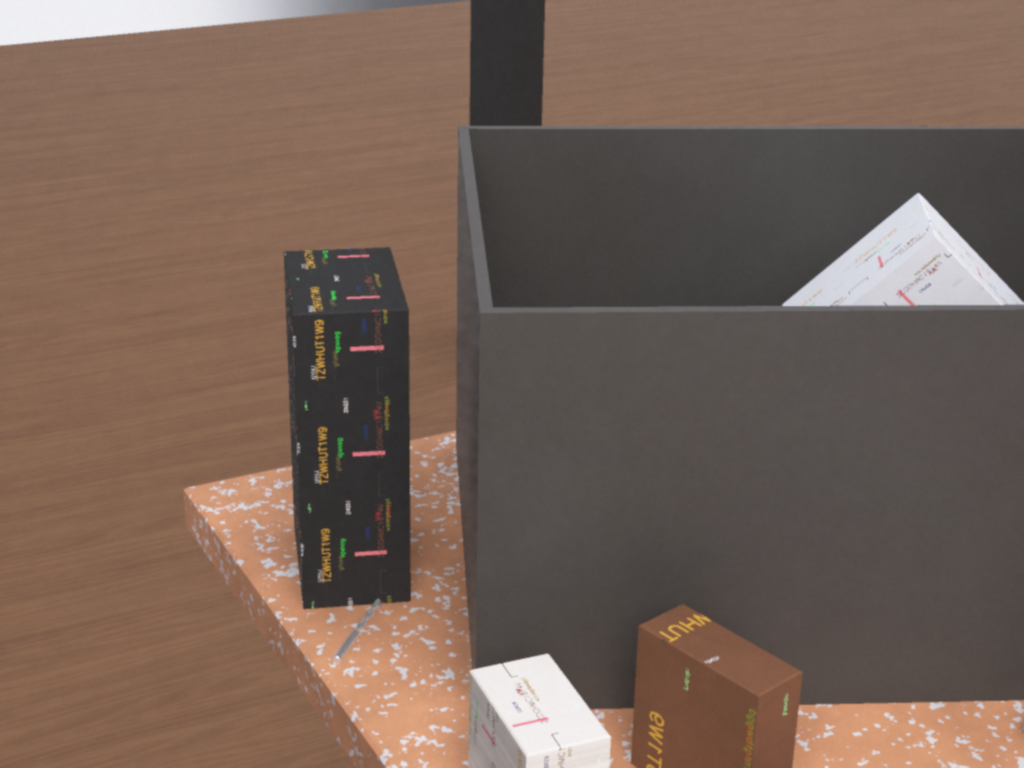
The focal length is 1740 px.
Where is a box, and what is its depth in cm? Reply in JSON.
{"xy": [349, 425], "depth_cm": 92.8}
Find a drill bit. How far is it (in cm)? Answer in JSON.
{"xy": [355, 633], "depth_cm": 94.2}
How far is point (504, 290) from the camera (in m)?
1.107
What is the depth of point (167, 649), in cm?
222.7
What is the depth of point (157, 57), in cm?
495.1
